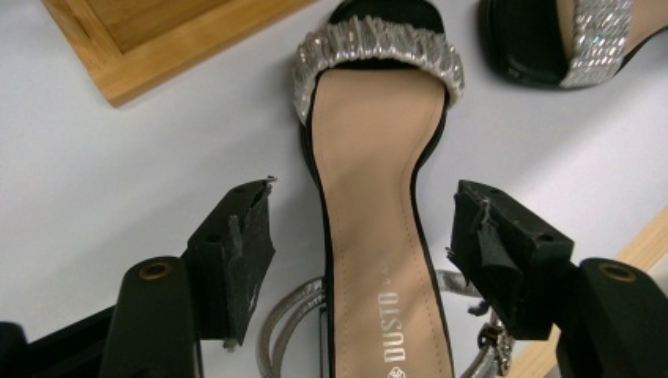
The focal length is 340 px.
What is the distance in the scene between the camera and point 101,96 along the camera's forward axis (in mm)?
193

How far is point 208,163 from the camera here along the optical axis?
0.639ft

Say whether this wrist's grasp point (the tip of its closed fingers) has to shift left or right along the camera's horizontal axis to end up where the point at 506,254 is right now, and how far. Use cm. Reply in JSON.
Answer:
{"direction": "right", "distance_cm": 3.1}

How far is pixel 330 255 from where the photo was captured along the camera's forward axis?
0.506 feet

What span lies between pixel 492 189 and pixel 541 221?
0.019 meters

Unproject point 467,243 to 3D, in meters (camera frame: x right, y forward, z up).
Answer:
(0.038, 0.097, -0.015)

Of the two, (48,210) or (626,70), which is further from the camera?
(626,70)

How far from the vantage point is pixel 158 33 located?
0.655 ft

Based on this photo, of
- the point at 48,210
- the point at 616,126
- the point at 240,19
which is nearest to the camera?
the point at 48,210

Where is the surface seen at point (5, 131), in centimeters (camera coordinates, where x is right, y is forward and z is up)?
(-17.6, 18.2, 3.1)

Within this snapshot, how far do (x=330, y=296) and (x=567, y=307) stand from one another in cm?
9.4

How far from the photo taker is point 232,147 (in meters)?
0.199

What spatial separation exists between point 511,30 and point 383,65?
89 millimetres

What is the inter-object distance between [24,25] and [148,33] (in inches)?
2.70

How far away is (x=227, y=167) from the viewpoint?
196 millimetres

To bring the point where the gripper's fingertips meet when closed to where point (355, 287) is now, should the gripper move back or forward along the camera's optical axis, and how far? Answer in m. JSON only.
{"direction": "forward", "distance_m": 0.035}

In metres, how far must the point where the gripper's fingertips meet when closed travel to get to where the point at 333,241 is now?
0.048

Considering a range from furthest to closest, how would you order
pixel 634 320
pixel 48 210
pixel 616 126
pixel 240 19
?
pixel 616 126
pixel 240 19
pixel 48 210
pixel 634 320

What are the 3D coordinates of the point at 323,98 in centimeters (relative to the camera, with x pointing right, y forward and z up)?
(-0.6, 19.5, 5.2)

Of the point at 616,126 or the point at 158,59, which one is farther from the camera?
the point at 616,126

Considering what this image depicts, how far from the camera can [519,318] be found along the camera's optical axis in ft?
0.249

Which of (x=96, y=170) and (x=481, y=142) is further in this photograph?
(x=481, y=142)

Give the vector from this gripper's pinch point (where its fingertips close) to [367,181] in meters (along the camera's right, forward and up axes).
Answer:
(0.008, 0.065, 0.011)

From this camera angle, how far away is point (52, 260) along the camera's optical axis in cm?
17.4

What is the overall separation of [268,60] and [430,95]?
0.102m

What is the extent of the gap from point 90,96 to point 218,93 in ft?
0.230

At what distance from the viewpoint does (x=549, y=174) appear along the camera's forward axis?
0.224 metres
